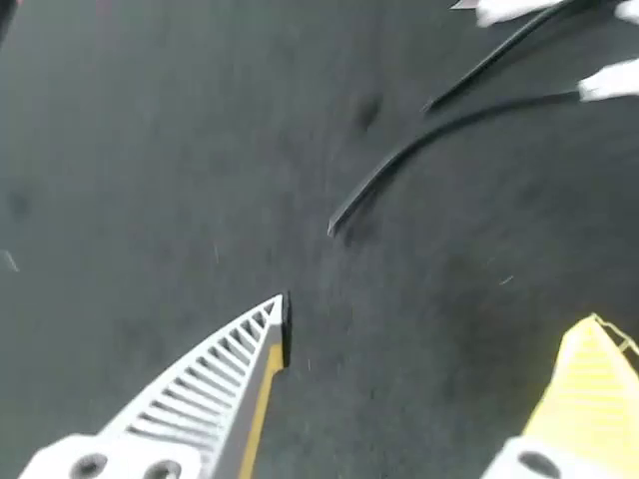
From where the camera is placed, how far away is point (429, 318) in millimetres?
167

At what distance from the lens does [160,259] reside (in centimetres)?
22.7

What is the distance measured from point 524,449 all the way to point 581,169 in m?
0.125

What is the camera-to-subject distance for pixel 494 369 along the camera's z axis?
0.153 metres

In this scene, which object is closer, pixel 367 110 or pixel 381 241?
pixel 381 241

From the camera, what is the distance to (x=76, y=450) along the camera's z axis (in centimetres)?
7.3

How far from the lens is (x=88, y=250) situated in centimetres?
24.9

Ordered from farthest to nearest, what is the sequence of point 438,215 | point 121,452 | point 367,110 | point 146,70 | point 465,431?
point 146,70 → point 367,110 → point 438,215 → point 465,431 → point 121,452

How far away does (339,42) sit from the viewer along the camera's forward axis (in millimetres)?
228

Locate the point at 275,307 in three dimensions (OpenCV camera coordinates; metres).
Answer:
(-0.009, 0.019, 0.119)

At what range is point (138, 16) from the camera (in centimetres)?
30.3

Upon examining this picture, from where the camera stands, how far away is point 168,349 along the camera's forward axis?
8.16 inches

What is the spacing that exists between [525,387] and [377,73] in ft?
0.479

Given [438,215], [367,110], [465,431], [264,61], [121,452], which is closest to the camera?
[121,452]

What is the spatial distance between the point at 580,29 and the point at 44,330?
11.35 inches

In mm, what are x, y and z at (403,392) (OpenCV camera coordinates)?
(34, 56, 162)

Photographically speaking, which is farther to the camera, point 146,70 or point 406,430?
point 146,70

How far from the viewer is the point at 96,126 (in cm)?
28.3

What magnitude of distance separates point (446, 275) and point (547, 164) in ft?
0.182

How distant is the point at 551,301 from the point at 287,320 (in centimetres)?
9.4

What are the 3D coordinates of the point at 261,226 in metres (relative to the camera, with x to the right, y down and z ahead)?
(-0.022, -0.004, 0.210)

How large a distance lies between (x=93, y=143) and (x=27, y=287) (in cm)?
9.3

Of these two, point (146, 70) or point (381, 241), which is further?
point (146, 70)
